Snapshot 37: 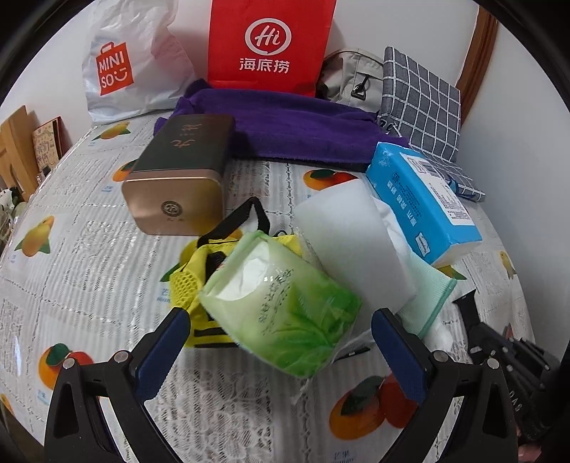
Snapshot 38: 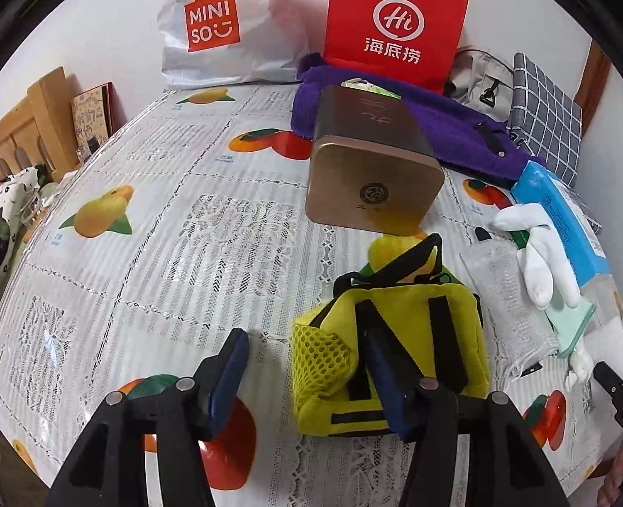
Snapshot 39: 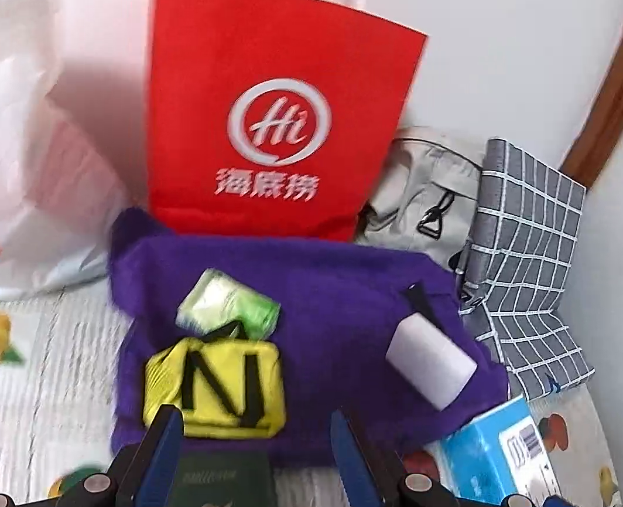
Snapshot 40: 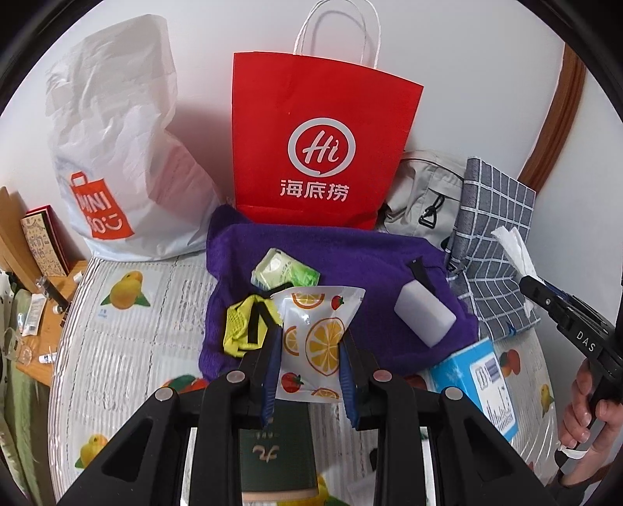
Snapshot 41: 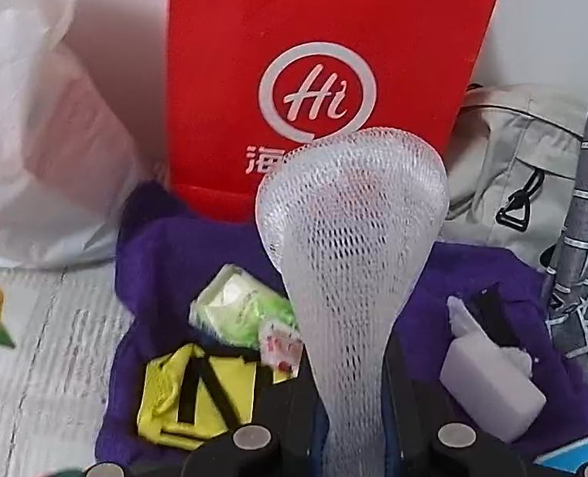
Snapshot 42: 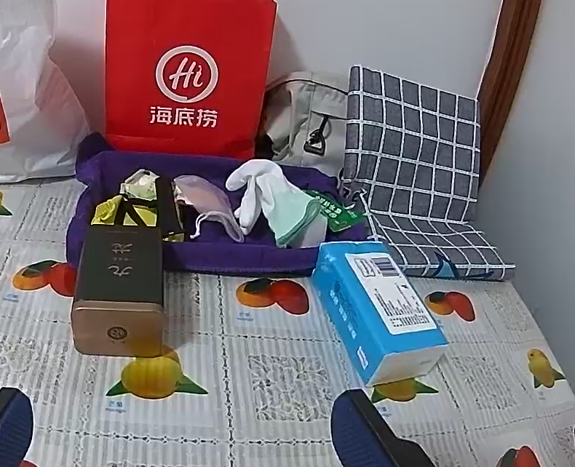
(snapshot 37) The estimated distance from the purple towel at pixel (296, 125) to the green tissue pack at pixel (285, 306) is 33.0 cm.
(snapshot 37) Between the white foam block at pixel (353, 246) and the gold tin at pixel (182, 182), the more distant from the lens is the gold tin.
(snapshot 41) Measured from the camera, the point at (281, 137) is 36.4 cm away.
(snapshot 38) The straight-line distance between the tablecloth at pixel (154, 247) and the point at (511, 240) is 31.5 cm.
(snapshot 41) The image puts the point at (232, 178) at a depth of 39.4 cm.
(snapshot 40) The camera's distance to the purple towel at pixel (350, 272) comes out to 35.4 cm.
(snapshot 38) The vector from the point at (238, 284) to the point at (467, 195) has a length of 23.6 cm.
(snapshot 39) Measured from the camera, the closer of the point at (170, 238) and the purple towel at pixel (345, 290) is the point at (170, 238).
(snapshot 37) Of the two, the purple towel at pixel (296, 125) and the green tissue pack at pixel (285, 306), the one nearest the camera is the green tissue pack.
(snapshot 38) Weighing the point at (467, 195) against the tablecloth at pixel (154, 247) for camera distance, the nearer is the tablecloth at pixel (154, 247).
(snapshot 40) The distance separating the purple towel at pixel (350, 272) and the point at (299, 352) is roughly 25.6 cm.
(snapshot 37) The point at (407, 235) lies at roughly 21.5 cm from the camera.
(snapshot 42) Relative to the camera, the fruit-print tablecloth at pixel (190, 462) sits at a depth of 31.5 cm.
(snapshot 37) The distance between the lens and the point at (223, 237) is 14.8 cm.
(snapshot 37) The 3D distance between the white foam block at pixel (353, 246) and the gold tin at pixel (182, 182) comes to 11.6 cm.
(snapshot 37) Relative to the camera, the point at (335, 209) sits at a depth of 10.0 cm.
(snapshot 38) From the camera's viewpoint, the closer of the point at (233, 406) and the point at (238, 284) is the point at (233, 406).
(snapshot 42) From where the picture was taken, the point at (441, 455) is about 38.1 cm away.
